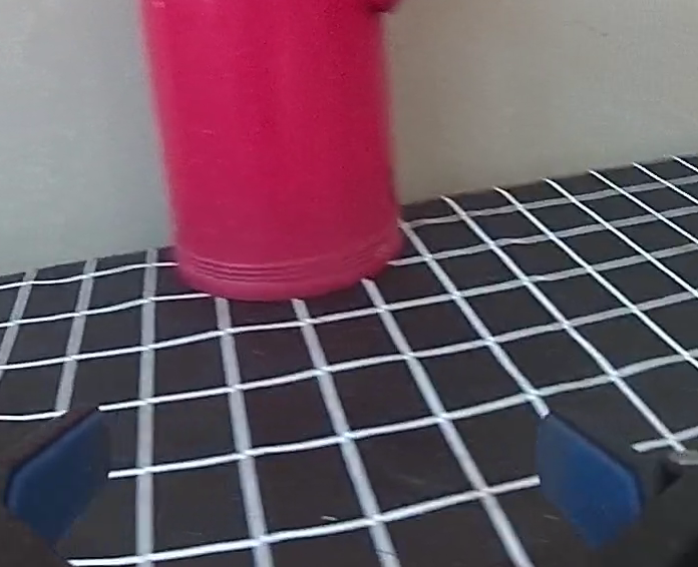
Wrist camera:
Prompt: How far is the surface at (455, 114) from the surface at (203, 50)?
Response: 0.210 metres

Prompt: What distance separates the surface at (257, 515) from the surface at (373, 239)?
Response: 0.191 metres

Prompt: Compute the depth of the surface at (257, 515) in camera coordinates.
Response: 0.248 metres

